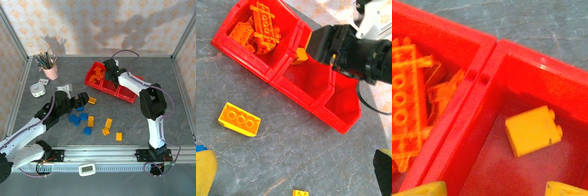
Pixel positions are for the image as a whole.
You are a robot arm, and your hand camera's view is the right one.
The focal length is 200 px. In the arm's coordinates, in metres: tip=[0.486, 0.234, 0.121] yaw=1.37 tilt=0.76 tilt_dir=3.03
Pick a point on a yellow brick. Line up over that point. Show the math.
Yellow brick: pixel (533, 130)
Spot straight below the gripper: (504, 184)
Gap right in the image ≈ 0.027 m
Gap up in the image ≈ 0.044 m
Image right, in the arm's axes = (cos(yaw), sin(yaw)) = (cos(1.37), sin(1.37)) = (0.199, 0.980)
Image up, in the arm's axes = (-sin(yaw), cos(yaw)) = (-0.980, 0.199)
Move = gap right × image right + gap up × image up = 0.027 × (0.199, 0.980) + 0.044 × (-0.980, 0.199) = (-0.038, 0.035) m
Goal = tip + move = (0.486, 0.234) + (-0.038, 0.035) = (0.448, 0.269) m
Distance to move = √((-0.038)² + 0.035²) = 0.052 m
Lined up before moving (within 0.02 m)? 0.052 ≥ 0.02, so no
